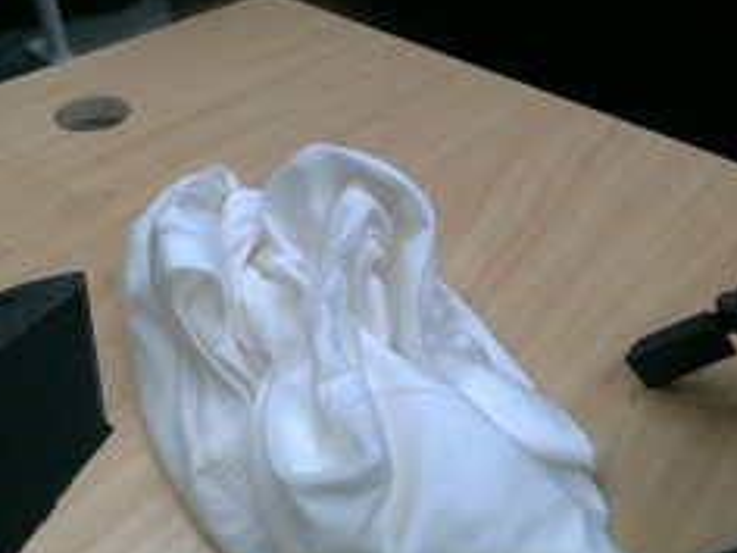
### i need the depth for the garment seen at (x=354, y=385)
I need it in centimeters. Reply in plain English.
Along the camera's viewing axis, the garment seen at (x=354, y=385) is 20.9 cm out.

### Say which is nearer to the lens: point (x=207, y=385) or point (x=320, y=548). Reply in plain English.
Between point (x=207, y=385) and point (x=320, y=548), the one that comes first in depth is point (x=320, y=548).

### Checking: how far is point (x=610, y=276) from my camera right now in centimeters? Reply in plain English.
The estimated depth of point (x=610, y=276) from the camera is 35.8 cm.

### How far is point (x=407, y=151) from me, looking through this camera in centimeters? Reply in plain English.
In camera coordinates, point (x=407, y=151) has a depth of 43.9 cm.

